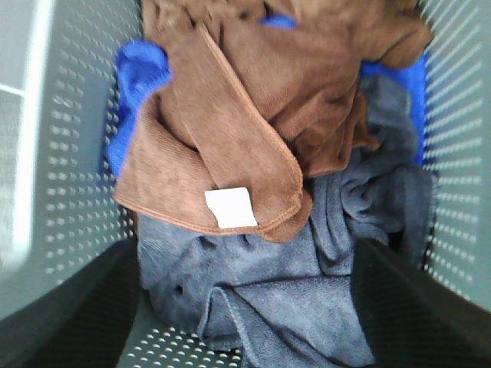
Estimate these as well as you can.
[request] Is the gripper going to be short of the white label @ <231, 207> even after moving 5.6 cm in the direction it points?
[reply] Yes.
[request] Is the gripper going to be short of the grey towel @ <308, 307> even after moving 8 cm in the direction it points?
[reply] Yes.
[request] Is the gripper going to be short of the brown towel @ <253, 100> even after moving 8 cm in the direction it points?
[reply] Yes.
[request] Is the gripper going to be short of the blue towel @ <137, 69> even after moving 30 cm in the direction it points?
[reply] No.
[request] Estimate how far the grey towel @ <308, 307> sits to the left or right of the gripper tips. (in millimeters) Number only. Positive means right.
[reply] 45
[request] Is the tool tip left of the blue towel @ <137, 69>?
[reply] No.
